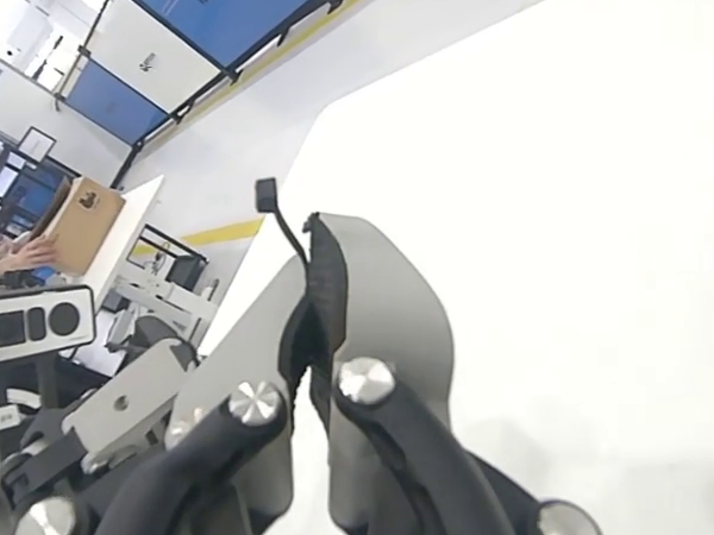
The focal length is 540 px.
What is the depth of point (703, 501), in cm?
21.6
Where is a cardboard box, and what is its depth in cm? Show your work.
Location: (88, 209)
Edges: (56, 263), (100, 185)
Apparent size = sqrt((100 - 56)^2 + (263 - 185)^2) = 90 px
Physical size: about 27.6 cm
Distance from the camera = focal length * physical size / apparent size = 540 * 27.6 / 90 = 165.6 cm
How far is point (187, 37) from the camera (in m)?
3.706
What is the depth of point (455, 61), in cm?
53.9
